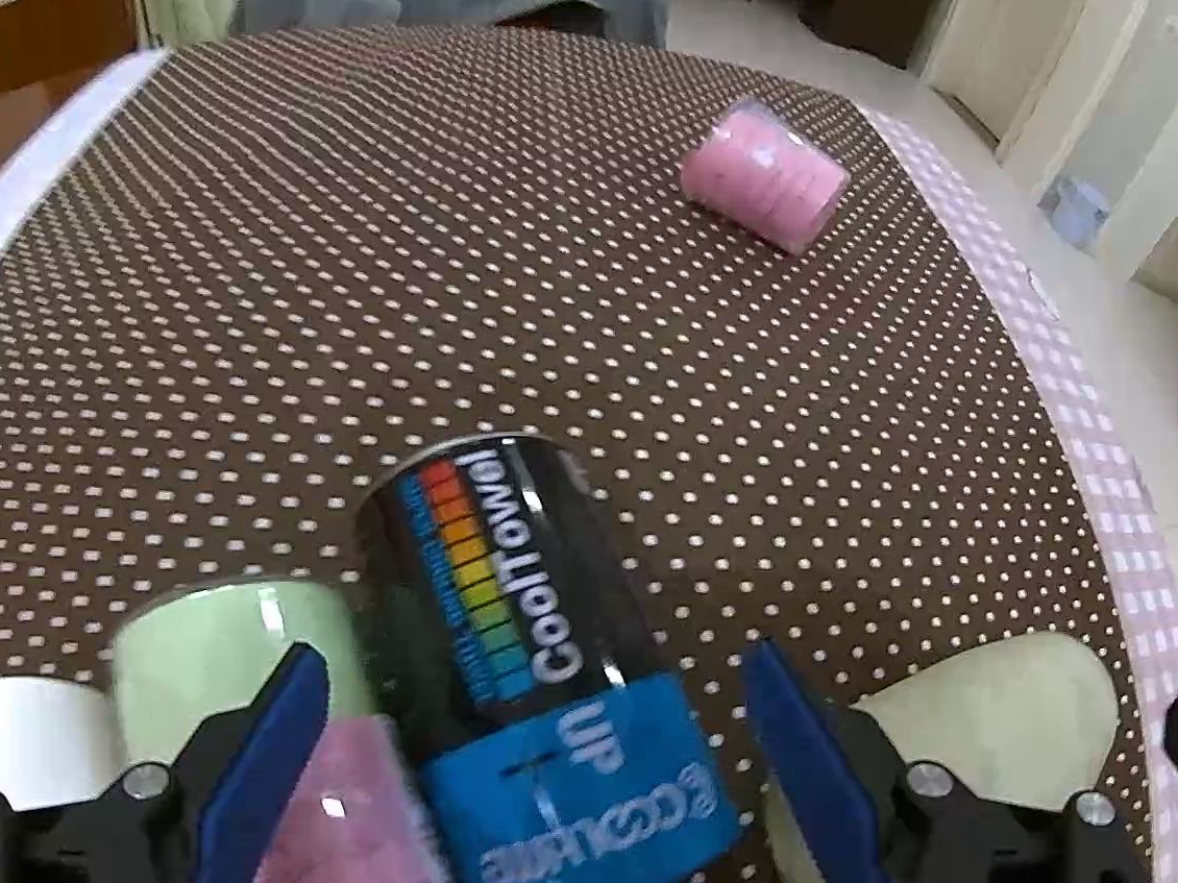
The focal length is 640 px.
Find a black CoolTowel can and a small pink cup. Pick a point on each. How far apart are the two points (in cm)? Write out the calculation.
Black CoolTowel can: pixel (560, 755), depth ≈ 11.6 cm
Small pink cup: pixel (751, 171), depth ≈ 26.8 cm
Difference in the image plane ≈ 22.3 cm
Depth difference = 26.8 - 11.6 = 15.2 cm
Total distance = sqrt(difference in the image plane^2 + depth difference^2) = sqrt(22.3^2 + 15.2^2) = 27.0 cm
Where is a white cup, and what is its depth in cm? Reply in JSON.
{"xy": [39, 740], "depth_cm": 11.2}
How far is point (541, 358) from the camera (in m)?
0.246
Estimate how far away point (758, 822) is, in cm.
16.6
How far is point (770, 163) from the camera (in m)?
0.264
